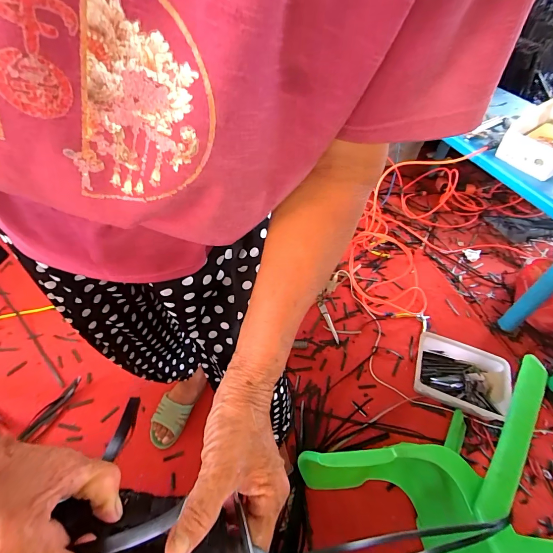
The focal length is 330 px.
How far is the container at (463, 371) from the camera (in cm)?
101.6
